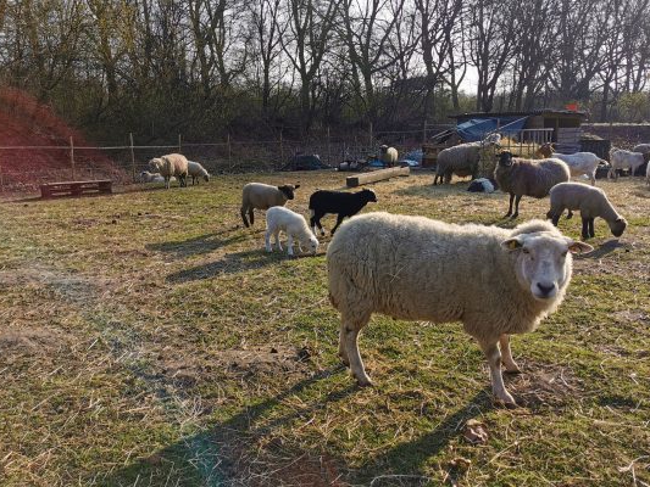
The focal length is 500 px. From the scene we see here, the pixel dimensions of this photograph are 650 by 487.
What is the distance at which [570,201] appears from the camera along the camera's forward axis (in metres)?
9.89

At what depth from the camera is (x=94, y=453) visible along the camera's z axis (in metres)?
3.56

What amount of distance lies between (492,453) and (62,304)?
5.50 metres

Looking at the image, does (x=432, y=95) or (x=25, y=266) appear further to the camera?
(x=432, y=95)

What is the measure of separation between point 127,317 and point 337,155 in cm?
2654

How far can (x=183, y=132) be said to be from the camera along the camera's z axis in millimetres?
31571

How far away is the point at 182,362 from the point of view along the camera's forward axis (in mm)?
4947

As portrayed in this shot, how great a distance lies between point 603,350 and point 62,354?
549 cm

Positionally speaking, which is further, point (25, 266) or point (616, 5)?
point (616, 5)

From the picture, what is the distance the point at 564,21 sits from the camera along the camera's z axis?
4702cm

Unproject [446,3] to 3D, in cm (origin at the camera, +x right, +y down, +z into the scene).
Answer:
(1028, -2033, 4223)

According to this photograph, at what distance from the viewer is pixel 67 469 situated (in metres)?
3.41

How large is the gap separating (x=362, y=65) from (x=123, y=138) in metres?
20.1

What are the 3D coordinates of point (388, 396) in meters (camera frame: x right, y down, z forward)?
(0.55, 1.32, 4.32)

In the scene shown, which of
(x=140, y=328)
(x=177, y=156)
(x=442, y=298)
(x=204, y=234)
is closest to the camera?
(x=442, y=298)

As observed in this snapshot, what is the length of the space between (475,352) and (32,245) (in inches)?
346

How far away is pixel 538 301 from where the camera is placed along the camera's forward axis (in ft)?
13.8

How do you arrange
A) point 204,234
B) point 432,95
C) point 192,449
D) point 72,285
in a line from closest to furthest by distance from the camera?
point 192,449, point 72,285, point 204,234, point 432,95

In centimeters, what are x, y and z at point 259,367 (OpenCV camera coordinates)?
(-64, 120, 481)

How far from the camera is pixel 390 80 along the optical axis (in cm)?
4114

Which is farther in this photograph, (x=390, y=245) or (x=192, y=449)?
(x=390, y=245)

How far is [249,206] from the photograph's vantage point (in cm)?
1141

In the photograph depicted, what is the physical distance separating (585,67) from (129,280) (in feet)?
180
